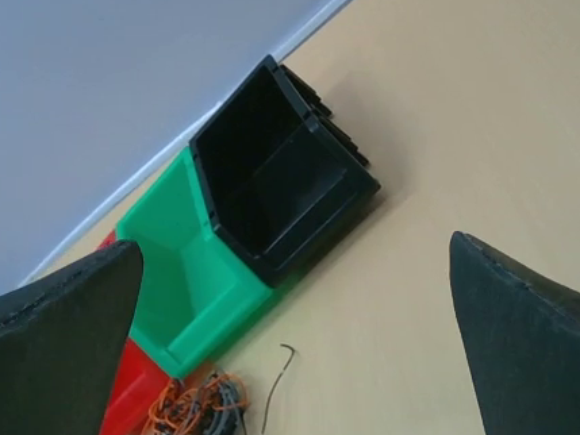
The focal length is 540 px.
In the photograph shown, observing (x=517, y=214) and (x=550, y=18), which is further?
(x=550, y=18)

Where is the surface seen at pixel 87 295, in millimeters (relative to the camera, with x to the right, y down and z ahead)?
(-43, 16, 116)

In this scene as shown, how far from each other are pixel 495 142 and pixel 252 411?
0.273m

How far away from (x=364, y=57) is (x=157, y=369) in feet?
1.131

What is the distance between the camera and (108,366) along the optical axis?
0.423 feet

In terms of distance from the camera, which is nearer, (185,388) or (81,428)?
(81,428)

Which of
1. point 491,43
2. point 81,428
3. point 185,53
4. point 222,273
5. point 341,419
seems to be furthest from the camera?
point 185,53

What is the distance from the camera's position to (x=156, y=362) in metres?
0.459

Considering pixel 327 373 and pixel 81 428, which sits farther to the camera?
pixel 327 373

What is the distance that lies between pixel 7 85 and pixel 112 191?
21.3cm

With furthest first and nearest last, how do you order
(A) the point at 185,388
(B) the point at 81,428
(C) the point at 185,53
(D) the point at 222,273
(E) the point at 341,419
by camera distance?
1. (C) the point at 185,53
2. (D) the point at 222,273
3. (A) the point at 185,388
4. (E) the point at 341,419
5. (B) the point at 81,428

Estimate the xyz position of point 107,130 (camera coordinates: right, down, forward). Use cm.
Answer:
(-24.7, -11.9, 72.8)

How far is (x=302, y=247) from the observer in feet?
1.363

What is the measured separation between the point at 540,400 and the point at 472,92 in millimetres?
349

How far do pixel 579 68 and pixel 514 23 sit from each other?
79 mm

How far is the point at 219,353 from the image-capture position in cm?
47.9

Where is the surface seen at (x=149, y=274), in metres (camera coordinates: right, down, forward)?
(-0.136, 0.055, 0.529)

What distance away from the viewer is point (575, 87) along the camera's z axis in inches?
13.37

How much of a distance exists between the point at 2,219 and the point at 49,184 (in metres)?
0.110

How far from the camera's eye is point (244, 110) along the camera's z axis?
515 mm

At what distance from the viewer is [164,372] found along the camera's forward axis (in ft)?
1.506

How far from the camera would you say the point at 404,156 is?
0.424 metres

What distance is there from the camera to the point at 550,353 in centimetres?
8.7
